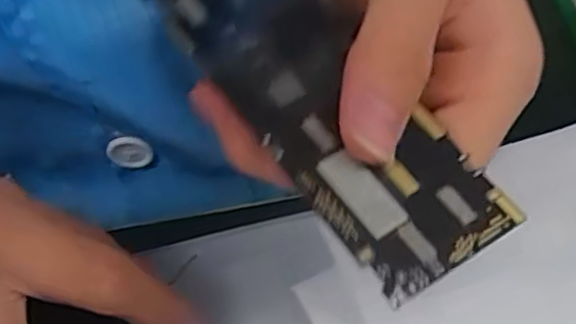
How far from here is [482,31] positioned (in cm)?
18.9

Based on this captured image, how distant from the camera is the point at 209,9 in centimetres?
20.5

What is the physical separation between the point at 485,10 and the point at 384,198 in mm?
61

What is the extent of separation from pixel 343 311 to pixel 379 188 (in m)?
0.064

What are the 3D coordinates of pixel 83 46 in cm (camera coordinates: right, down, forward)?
(-7.4, -4.1, 25.0)

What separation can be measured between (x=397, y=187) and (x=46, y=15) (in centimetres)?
14.2

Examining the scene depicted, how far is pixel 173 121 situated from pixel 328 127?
0.336 feet

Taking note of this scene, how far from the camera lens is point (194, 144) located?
11.05 inches

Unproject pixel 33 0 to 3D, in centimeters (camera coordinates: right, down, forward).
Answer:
(-8.7, -5.5, 23.9)

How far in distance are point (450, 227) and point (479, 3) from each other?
64 millimetres

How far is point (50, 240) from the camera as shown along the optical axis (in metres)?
0.194

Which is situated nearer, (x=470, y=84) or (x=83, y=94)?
(x=470, y=84)

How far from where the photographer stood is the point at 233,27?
0.202 m

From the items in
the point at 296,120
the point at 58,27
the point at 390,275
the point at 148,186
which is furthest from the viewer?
the point at 148,186

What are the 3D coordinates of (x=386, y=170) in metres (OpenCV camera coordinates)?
(0.025, 0.002, 0.178)

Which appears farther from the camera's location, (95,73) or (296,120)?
(95,73)

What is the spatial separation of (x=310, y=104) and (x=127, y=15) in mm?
97

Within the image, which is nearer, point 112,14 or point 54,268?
point 54,268

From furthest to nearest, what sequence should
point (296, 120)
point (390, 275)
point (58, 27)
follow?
point (58, 27) > point (296, 120) > point (390, 275)

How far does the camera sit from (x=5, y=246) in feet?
0.605

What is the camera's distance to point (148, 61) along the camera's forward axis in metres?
0.258

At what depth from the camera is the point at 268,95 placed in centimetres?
19.0

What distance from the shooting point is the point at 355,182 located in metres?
0.175
